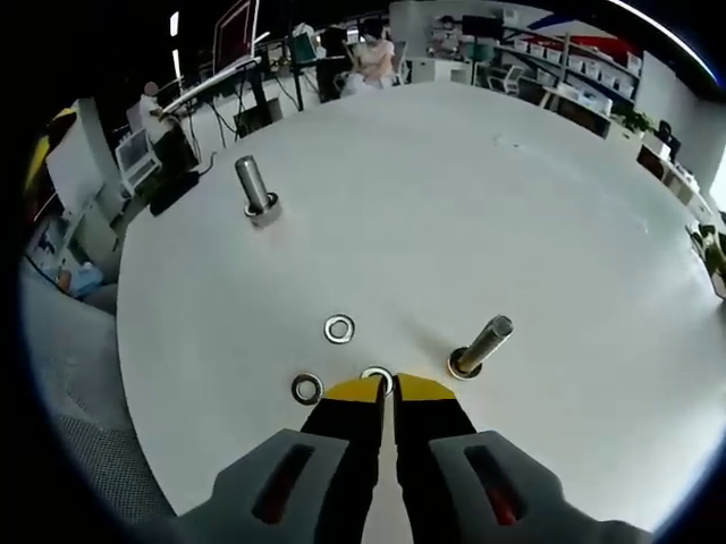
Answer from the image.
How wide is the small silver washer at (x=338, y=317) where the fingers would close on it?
1.9 centimeters

